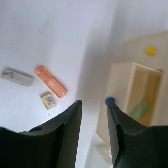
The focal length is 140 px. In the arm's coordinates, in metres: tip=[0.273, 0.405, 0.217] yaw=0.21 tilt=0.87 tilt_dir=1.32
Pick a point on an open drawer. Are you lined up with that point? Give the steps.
Open drawer: pixel (118, 84)
Where the gripper would land if lowered straight down: (59, 85)
Error right in the image ≈ 0.080 m
Error up in the image ≈ 0.007 m
Image right, in the arm's axes = (cos(yaw), sin(yaw)) = (cos(0.21), sin(0.21)) = (0.978, 0.208)
Image up, in the arm's axes = (-sin(yaw), cos(yaw)) = (-0.208, 0.978)
Move = error right × image right + error up × image up = 0.080 × (0.978, 0.208) + 0.007 × (-0.208, 0.978) = (0.077, 0.023) m
Goal = tip + move = (0.273, 0.405) + (0.077, 0.023) = (0.350, 0.428) m
Length of the move = √(0.077² + 0.023²) = 0.080 m
Lined up (within 0.02 m)? 0.080 ≥ 0.02, so no
